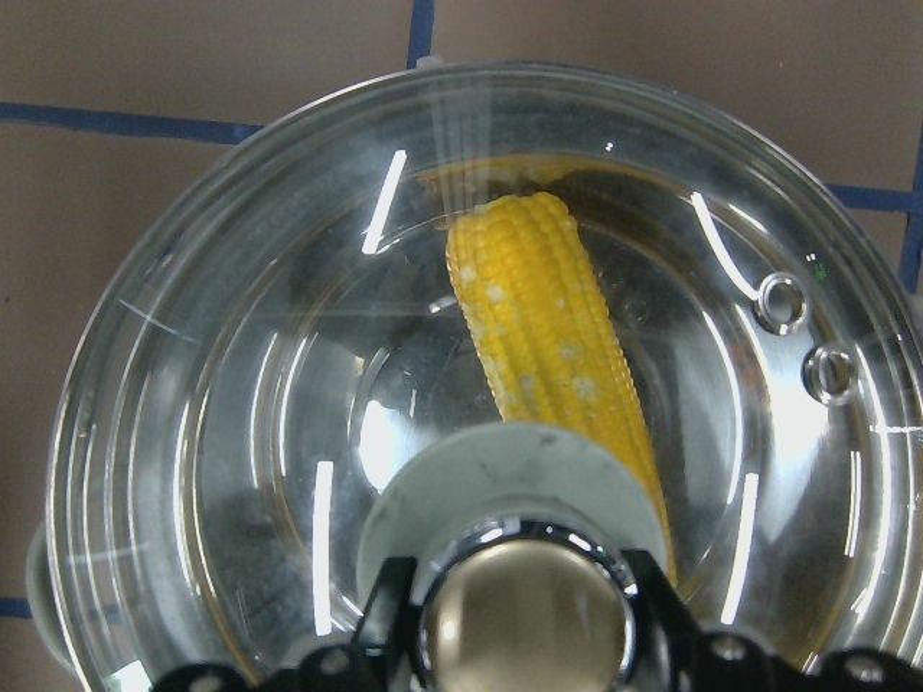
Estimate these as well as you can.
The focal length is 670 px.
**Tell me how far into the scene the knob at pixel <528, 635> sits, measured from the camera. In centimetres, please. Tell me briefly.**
The depth is 12.1 centimetres.

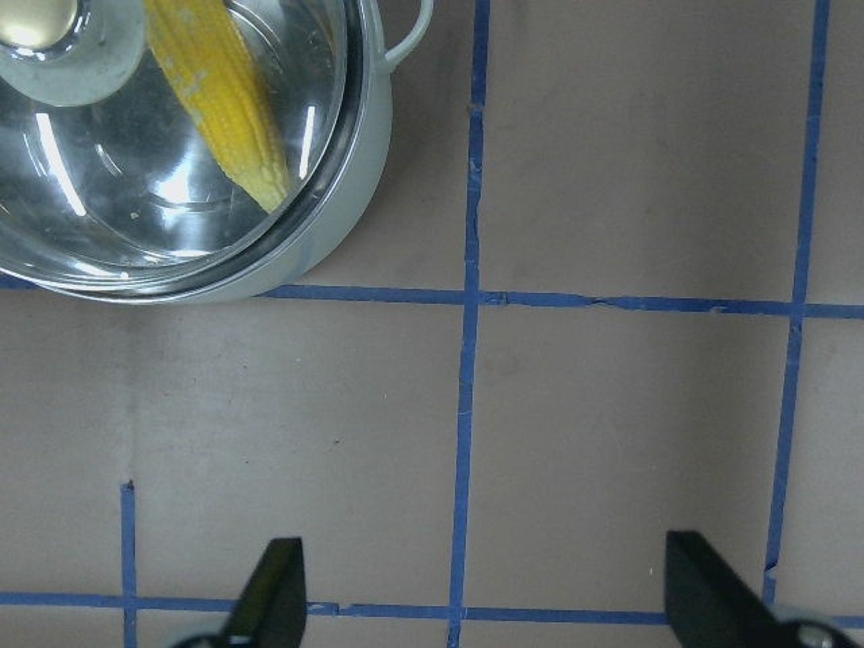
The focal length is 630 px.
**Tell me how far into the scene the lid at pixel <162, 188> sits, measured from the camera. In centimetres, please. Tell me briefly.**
The depth is 40.1 centimetres.

